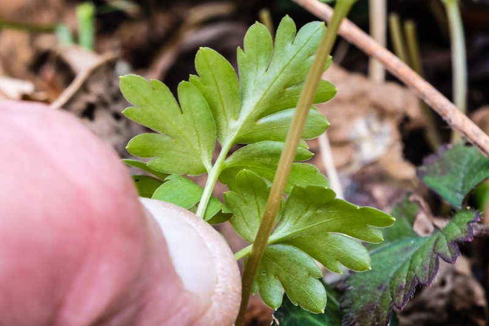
Planning a pinch grasp on the pale green leaf underside seen at column 304, row 236: how wide is it? In inches, please. Tell me briefly. Answer: Probably around 0.8 in.
Range to the pale green leaf underside seen at column 304, row 236? In inches, please. Tell me briefly. Answer: About 2.8 in.
